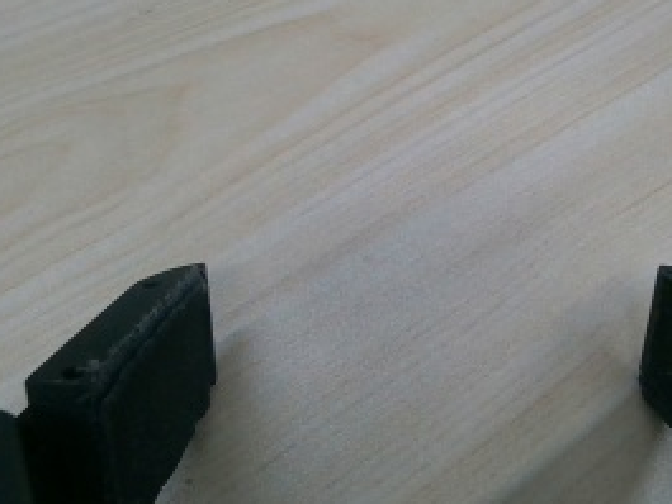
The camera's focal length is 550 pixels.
How far from the camera would you say the spot at (x=44, y=203) is? -> The depth of the spot at (x=44, y=203) is 5 inches.
How far does the camera sit from the spot at (x=663, y=120)? -> Looking through the camera, the spot at (x=663, y=120) is about 5 inches away.
What depth does the camera see the spot at (x=234, y=155) at? -> The spot at (x=234, y=155) appears at a camera distance of 5 inches.
What's the distance between the spot at (x=67, y=429) and the spot at (x=308, y=241)? -> The distance of the spot at (x=67, y=429) from the spot at (x=308, y=241) is about 3 inches.
Measure how far the spot at (x=44, y=203) and the spot at (x=663, y=120) are from each other. -> The real-world distance between the spot at (x=44, y=203) and the spot at (x=663, y=120) is approximately 6 inches.
